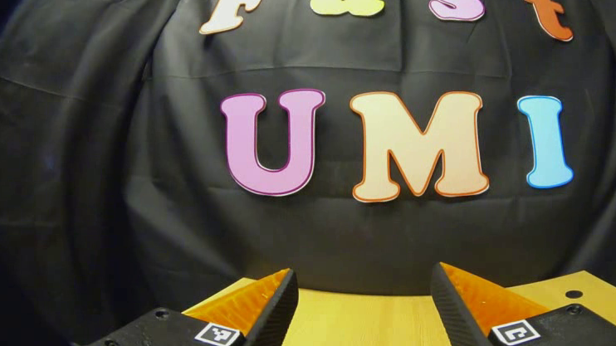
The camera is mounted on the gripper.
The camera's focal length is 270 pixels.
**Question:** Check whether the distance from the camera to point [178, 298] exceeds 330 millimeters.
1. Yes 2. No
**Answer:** 1

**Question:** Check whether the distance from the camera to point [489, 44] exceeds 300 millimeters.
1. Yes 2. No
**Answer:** 1

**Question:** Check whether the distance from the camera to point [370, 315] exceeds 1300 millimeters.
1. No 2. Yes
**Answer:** 1

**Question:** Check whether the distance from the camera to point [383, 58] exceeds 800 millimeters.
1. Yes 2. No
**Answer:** 2

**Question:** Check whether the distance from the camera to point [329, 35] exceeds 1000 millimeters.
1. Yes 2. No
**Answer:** 2

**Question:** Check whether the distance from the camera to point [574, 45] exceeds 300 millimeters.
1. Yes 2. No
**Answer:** 1

